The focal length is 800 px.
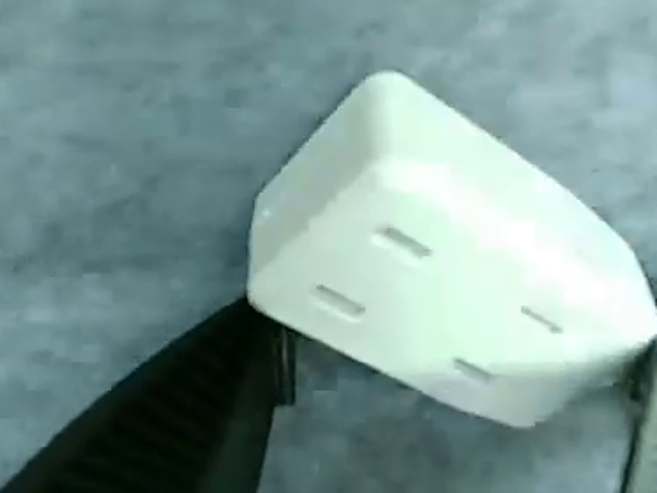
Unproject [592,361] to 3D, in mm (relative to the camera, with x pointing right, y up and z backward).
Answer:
(37, -16, -113)

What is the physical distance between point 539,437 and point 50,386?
0.085m

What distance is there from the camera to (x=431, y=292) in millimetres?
107

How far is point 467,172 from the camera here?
0.099m

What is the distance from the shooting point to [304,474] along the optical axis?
0.490ft

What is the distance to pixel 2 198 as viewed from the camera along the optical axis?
114 mm

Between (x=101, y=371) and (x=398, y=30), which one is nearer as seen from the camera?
(x=398, y=30)

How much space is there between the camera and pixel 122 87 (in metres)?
0.105

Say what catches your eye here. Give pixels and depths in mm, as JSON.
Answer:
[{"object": "white outlet socket", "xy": [453, 273], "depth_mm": 104}]

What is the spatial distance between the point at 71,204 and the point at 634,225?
0.272 feet

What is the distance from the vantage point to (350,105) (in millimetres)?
103

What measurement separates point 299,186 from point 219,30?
0.023 metres

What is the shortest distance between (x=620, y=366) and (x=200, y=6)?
76 millimetres

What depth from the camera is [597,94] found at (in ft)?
0.350

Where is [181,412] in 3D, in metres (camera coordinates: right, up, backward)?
(-0.018, -0.021, -0.102)

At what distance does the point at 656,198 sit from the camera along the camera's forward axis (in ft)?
0.381

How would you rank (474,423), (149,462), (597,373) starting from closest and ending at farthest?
(149,462), (597,373), (474,423)
